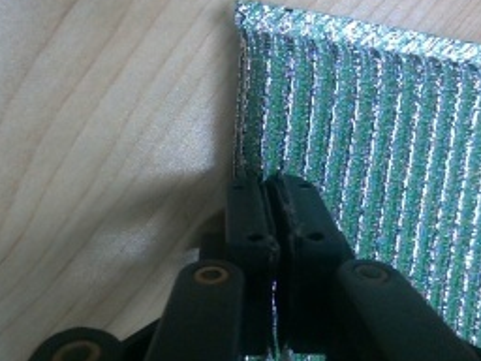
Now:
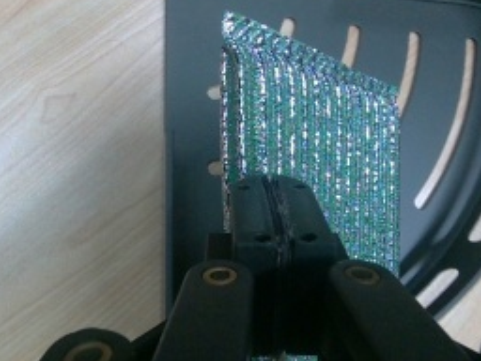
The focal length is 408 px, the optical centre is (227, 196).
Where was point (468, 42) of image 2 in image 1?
out of view
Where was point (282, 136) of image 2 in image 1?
moved
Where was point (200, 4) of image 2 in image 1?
out of view
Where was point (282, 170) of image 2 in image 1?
moved
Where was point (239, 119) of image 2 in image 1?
moved
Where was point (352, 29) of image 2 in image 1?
out of view
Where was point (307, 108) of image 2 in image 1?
moved
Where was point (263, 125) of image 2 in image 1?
moved
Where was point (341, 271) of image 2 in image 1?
on the gripper
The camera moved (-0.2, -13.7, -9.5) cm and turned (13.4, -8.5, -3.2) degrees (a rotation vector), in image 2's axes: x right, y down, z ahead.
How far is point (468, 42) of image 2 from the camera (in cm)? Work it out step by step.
Match in image 1: out of view, so can't triangulate
Depth by eye: about 26.0 cm
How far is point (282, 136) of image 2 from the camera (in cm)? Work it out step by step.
Match in image 1: it moved, so can't triangulate
Depth by eye: about 13.4 cm
